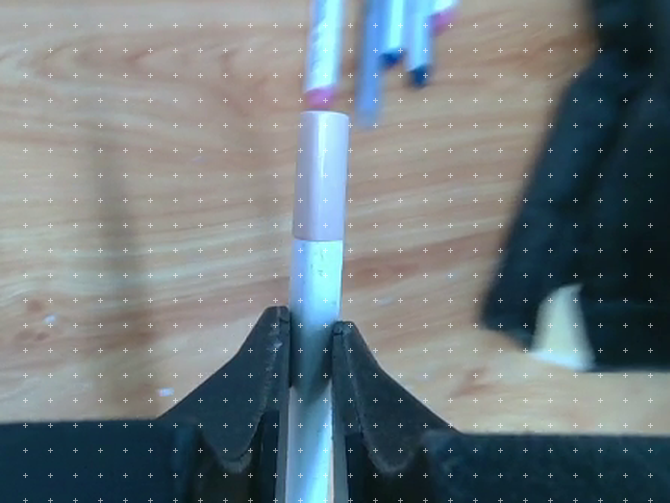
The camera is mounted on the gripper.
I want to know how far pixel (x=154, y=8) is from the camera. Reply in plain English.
As far as I can tell, pixel (x=154, y=8) is 10.0 inches from the camera.

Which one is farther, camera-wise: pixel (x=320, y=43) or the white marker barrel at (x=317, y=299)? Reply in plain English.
Between pixel (x=320, y=43) and the white marker barrel at (x=317, y=299), the one lying at greater depth is pixel (x=320, y=43).

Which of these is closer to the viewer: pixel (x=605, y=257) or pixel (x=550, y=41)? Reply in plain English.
Weighing pixel (x=605, y=257) against pixel (x=550, y=41) for camera distance, the nearer is pixel (x=605, y=257).

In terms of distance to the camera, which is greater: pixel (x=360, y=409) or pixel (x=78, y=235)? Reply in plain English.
Between pixel (x=360, y=409) and pixel (x=78, y=235), the more distant from the lens is pixel (x=78, y=235).

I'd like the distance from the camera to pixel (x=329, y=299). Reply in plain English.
The picture puts pixel (x=329, y=299) at a depth of 5.4 inches.

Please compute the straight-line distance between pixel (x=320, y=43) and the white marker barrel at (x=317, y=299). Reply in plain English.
The vector from pixel (x=320, y=43) to the white marker barrel at (x=317, y=299) has a length of 7.0 inches.

